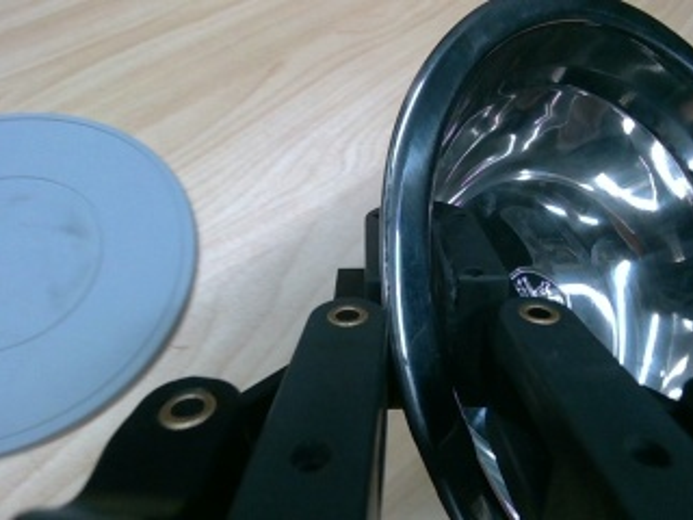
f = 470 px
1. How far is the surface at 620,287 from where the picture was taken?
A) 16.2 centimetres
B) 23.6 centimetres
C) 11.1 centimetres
A
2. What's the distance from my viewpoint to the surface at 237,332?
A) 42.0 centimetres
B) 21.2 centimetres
B
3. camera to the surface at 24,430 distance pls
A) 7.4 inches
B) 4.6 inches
A
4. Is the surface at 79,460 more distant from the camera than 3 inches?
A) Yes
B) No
A
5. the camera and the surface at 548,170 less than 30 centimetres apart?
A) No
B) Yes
B
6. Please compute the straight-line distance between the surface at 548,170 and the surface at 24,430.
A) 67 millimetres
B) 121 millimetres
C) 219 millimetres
C
